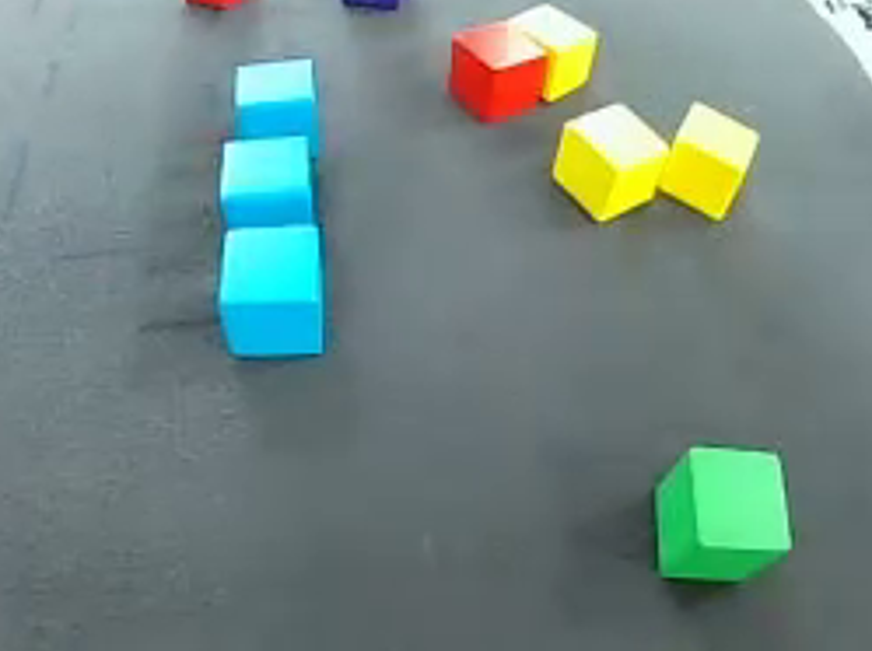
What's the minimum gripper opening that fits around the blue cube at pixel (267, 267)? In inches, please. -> 1.2 inches.
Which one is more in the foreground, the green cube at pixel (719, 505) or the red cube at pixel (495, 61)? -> The green cube.
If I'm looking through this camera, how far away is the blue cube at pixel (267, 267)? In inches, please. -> 8.8 inches.
